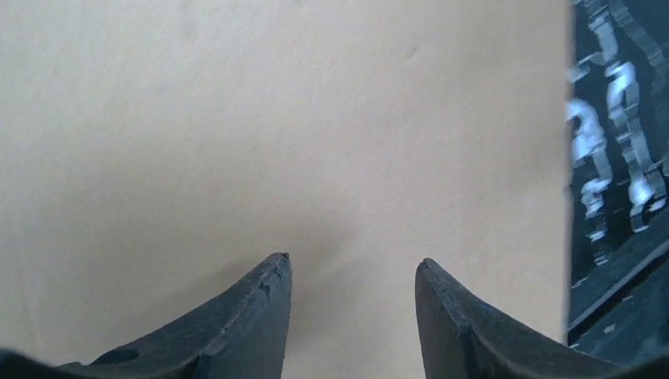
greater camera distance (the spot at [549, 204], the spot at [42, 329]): the spot at [549, 204]
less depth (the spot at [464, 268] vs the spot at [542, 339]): the spot at [542, 339]
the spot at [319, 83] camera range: 0.166 meters
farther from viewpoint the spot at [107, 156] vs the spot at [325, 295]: the spot at [325, 295]
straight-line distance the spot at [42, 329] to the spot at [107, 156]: 0.057 meters
